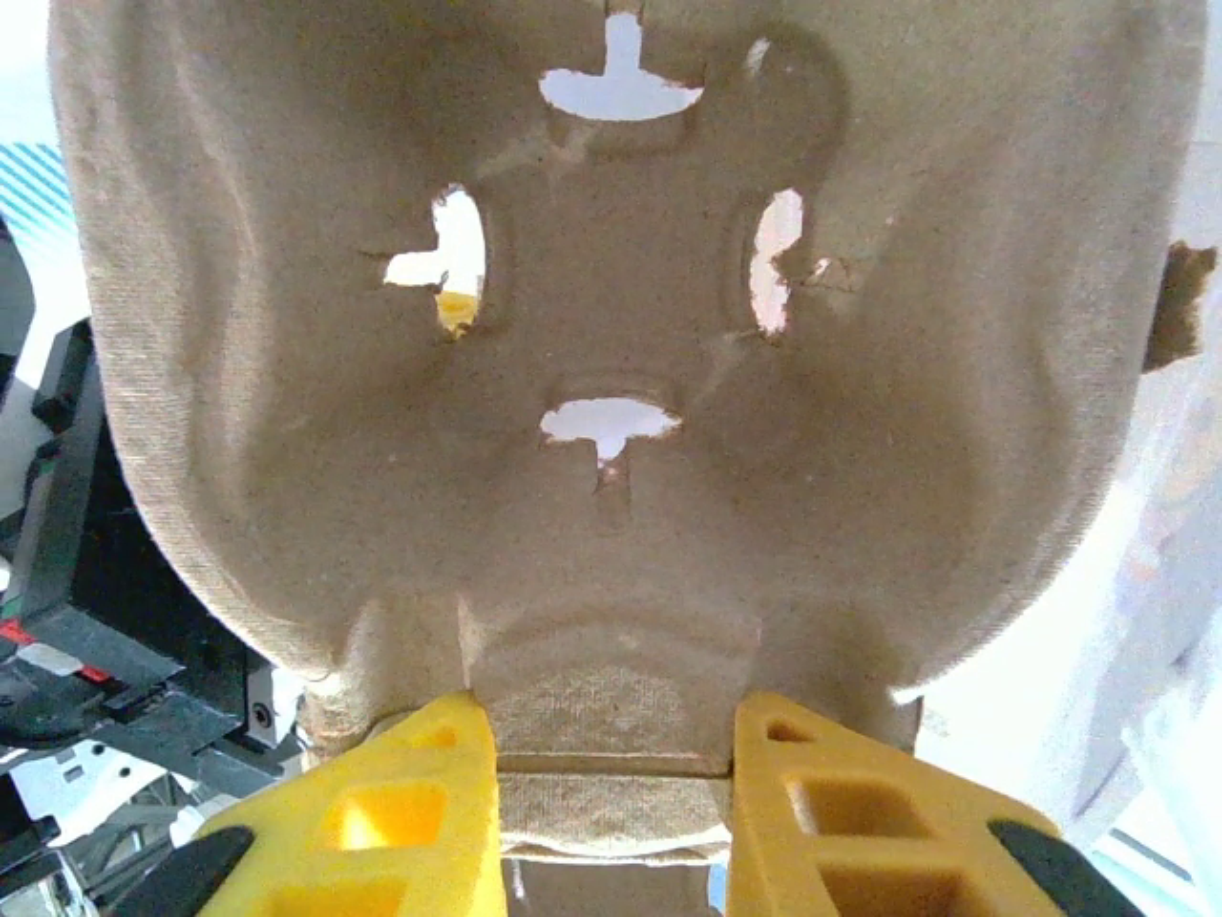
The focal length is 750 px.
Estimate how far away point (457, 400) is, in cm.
11.6
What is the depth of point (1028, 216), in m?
0.077
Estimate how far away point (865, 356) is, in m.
0.099
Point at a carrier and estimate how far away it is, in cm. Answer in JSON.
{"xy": [611, 383], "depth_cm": 11.9}
